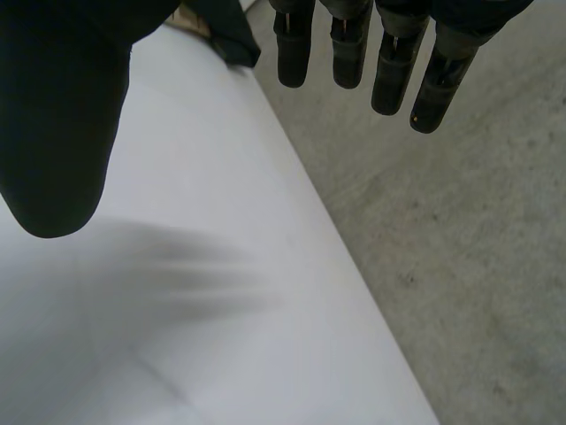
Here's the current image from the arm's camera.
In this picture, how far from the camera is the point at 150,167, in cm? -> About 29.5 centimetres
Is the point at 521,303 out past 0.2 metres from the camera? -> Yes
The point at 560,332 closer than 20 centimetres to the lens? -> No
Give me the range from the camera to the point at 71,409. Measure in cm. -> About 15.2 centimetres
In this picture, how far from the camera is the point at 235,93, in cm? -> About 63.5 centimetres
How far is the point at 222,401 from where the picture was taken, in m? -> About 0.220 metres
